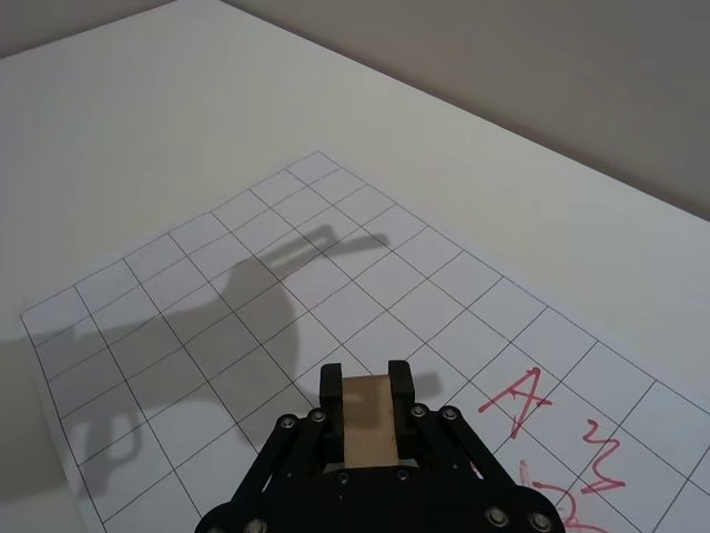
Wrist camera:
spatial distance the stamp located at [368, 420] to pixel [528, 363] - 0.089 m
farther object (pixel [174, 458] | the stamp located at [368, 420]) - pixel [174, 458]
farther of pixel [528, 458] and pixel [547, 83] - pixel [547, 83]
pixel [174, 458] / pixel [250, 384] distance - 0.045 m
